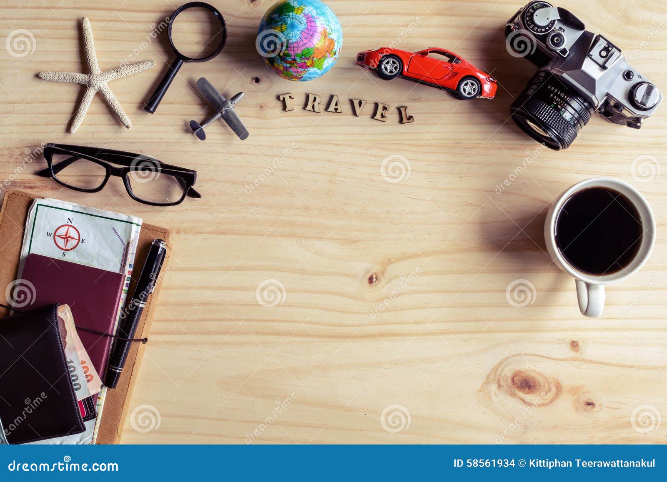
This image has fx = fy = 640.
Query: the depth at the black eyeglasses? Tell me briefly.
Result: I'd say 58.0 centimetres.
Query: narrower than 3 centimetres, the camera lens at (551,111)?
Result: no
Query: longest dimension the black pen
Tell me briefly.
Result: It's 13.8 centimetres long.
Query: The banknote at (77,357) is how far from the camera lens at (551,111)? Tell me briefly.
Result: Roughly 45.5 centimetres in a straight line.
